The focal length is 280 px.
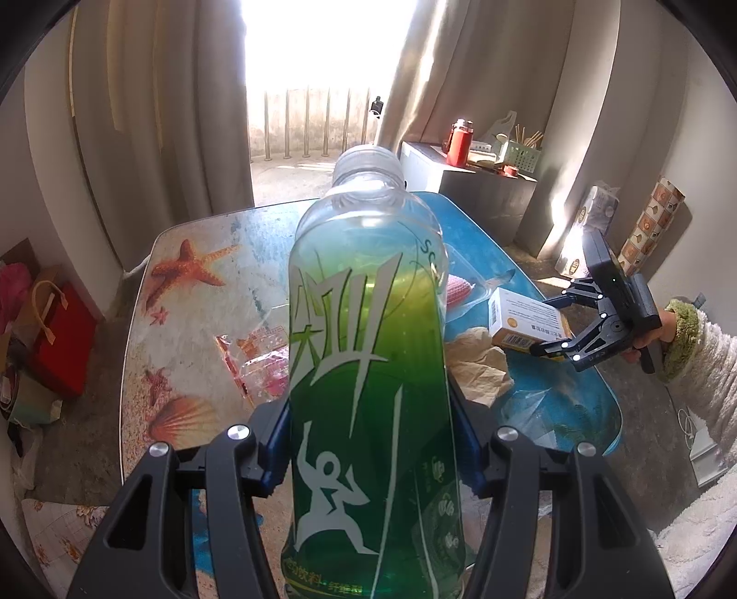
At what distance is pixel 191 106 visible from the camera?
61.1 centimetres

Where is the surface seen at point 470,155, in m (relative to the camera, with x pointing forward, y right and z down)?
(0.969, 0.412, -0.629)

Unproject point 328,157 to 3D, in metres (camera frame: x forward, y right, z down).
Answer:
(1.928, -0.306, -1.171)

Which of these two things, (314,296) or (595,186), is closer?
(314,296)

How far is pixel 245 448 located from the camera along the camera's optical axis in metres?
0.069

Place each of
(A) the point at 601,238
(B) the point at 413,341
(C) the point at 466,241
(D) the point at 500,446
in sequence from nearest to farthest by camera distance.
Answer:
(D) the point at 500,446 < (B) the point at 413,341 < (A) the point at 601,238 < (C) the point at 466,241

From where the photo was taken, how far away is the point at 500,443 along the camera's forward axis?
6.8 centimetres

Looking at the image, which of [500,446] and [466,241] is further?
[466,241]

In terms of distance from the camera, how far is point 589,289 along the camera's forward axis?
28.9 cm

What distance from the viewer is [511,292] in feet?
1.083

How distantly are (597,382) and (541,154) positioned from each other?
1.332 meters

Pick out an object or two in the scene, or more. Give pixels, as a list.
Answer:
- clear snack wrapper (258, 364)

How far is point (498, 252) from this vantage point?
45.9cm

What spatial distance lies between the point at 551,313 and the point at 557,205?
116.9 centimetres

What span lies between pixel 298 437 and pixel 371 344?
3.8 centimetres

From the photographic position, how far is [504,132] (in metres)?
0.985

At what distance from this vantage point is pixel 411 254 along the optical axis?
0.309ft
